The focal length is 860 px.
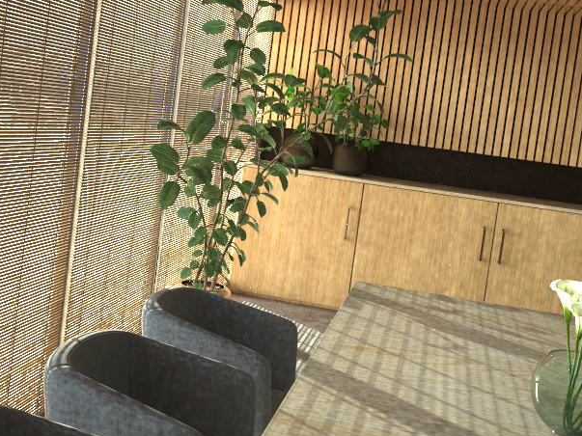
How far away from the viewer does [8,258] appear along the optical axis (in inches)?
155

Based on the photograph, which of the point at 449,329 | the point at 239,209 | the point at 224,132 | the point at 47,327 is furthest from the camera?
the point at 224,132

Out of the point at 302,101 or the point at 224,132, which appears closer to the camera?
the point at 224,132

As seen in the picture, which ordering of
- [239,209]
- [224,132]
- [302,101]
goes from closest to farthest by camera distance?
1. [239,209]
2. [224,132]
3. [302,101]

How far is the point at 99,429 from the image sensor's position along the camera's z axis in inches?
106

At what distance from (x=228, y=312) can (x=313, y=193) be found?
159 inches

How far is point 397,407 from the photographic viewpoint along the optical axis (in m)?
2.78

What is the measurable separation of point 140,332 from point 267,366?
265cm

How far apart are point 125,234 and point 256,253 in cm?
296

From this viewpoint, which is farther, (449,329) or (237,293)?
(237,293)

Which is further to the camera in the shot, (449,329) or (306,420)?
(449,329)

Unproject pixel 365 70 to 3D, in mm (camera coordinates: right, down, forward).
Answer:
(741, -1468, 8475)

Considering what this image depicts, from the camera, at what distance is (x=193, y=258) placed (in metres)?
7.00

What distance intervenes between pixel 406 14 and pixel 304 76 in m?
1.18

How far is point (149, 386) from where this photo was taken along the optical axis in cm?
326

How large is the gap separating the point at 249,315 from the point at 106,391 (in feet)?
4.85

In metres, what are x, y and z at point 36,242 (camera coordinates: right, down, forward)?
(-1.24, 0.12, 4.18)

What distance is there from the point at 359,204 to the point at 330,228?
0.35 metres

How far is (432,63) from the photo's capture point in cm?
835

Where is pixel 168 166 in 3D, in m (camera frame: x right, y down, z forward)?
(-0.79, -0.33, 5.49)

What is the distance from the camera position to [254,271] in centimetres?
827

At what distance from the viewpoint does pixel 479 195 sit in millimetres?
7887

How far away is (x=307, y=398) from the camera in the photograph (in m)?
2.75
